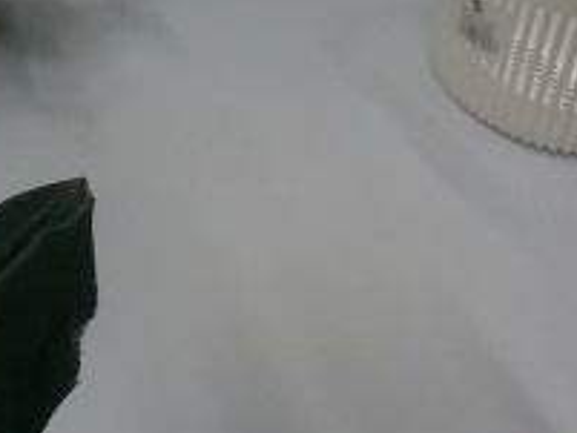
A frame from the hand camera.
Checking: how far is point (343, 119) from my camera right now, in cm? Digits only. 36.2
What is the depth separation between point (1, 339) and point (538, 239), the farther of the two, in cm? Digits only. 22.9
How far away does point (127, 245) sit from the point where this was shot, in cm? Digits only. 29.2
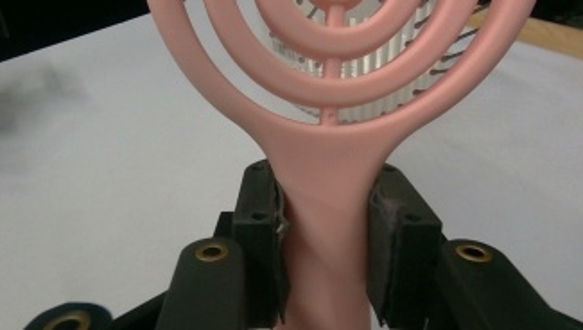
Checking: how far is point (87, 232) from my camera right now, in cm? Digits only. 24.2
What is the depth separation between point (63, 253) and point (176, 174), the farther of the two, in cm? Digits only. 4.3
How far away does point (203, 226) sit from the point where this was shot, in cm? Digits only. 23.5
